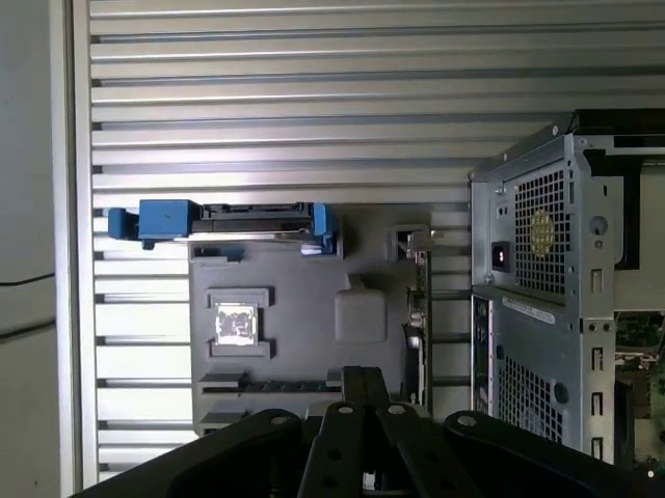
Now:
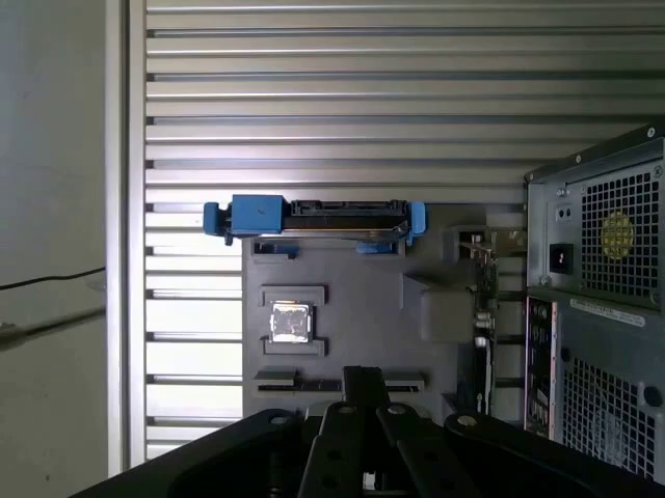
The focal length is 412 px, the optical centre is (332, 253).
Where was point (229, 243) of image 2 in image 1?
[148, 247]
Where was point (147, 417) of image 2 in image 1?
[98, 421]
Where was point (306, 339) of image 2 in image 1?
[251, 341]
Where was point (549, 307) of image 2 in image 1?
[487, 305]
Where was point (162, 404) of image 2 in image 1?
[113, 407]
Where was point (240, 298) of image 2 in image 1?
[188, 301]
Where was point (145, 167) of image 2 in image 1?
[93, 172]
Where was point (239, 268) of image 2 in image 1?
[186, 271]
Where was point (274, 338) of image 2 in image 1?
[220, 341]
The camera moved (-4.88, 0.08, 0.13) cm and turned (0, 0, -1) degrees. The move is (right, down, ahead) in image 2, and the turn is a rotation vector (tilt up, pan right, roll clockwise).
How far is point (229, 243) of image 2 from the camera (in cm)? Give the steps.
Match in image 1: (148, 247)
Lens distortion: small
With the camera's turn undone = (148, 247) rotated by (0, 0, 1) degrees = (148, 244)
Shift in x = 148 - 229 = -81 px
Pixels from centre = 148 - 332 = -184 px
Depth = (focal length * move right - pixels from centre * move ahead) / shift = (412 * (-4.88) - (-184) * 0.13) / (-81) = (-2010.56 - (-23.92)) / (-81) = -1986.64 / (-81) = 24.5 cm
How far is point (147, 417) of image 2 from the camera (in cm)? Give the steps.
Match in image 1: (98, 421)
Lens distortion: small
With the camera's turn undone = (98, 421) rotated by (0, 0, 1) degrees = (95, 417)
Shift in x = 95 - 147 = -52 px
Pixels from centre = 95 - 332 = -237 px
Depth = (focal length * move right - pixels from centre * move ahead) / shift = (412 * (-4.88) - (-237) * 0.13) / (-52) = (-2010.56 - (-30.81)) / (-52) = -1979.75 / (-52) = 38.1 cm
